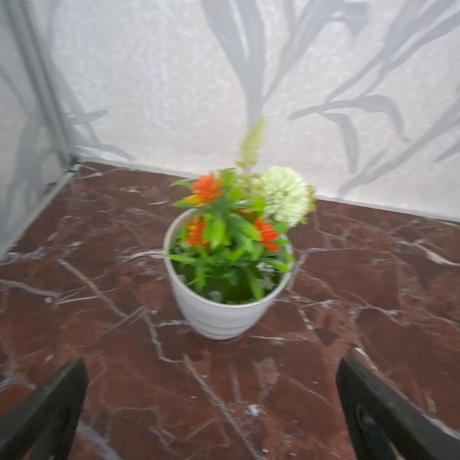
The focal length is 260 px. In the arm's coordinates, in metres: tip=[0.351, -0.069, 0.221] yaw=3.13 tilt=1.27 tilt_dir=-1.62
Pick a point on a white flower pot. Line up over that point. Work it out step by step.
White flower pot: pixel (221, 321)
Where the gripper would land: (189, 457)
Error right in the image ≈ 0.022 m
Error up in the image ≈ 0.083 m
Image right, in the arm's axes = (cos(yaw), sin(yaw)) = (cos(3.13), sin(3.13)) = (-1.000, 0.012)
Image up, in the arm's axes = (-sin(yaw), cos(yaw)) = (-0.012, -1.000)
Move = error right · image right + error up · image up = 0.022 · (-1.000, 0.012) + 0.083 · (-0.012, -1.000) = (-0.023, -0.083) m
Target = tip + move = (0.351, -0.069) + (-0.023, -0.083) = (0.328, -0.152) m
Distance to move = √((-0.023)² + (-0.083)²) = 0.086 m
Lined up before the move (within 0.02 m)? 0.086 ≥ 0.02, so no
